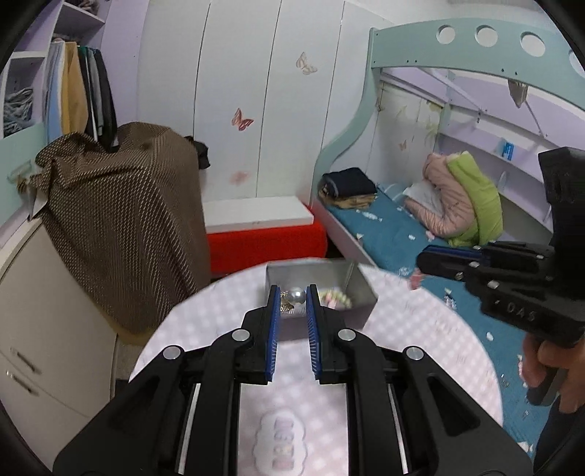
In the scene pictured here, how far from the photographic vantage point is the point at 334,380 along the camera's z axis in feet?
0.22

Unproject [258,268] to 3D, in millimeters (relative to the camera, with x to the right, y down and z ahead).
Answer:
(-65, 61, 414)

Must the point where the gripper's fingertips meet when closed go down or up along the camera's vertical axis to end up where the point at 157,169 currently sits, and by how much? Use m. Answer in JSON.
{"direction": "up", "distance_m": 0.216}

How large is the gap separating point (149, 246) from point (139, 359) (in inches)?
15.22

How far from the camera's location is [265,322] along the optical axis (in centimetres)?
9.1

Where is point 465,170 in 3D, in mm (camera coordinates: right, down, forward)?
(1068, -400, 1040)

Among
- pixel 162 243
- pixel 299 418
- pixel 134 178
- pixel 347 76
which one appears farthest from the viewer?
pixel 347 76

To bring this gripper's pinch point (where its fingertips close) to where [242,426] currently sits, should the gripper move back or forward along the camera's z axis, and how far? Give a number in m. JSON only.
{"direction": "forward", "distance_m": 0.051}

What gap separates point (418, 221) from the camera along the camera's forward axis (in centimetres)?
131.7

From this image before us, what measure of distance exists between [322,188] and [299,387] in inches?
50.37

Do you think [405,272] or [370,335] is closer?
[370,335]

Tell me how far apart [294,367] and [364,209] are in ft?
4.00

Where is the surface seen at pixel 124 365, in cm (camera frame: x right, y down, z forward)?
(-79.4, 61.3, 70.0)

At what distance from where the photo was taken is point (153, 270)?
56.0 centimetres

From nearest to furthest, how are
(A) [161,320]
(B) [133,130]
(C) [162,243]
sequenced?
(C) [162,243], (A) [161,320], (B) [133,130]

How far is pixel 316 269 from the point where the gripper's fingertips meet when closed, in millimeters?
221

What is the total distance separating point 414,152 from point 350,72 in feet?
2.86

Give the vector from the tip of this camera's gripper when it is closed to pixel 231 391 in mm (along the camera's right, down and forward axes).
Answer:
(-18, 12, -77)

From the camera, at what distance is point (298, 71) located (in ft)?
3.46

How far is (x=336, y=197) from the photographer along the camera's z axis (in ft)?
4.16

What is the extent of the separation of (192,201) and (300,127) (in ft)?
2.68

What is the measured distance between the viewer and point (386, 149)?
1.51 metres

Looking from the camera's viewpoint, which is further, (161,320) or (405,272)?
(405,272)

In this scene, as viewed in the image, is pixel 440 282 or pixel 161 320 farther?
pixel 440 282

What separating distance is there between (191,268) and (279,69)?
1.13 meters

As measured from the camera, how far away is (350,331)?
0.08 meters

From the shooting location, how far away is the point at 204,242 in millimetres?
991
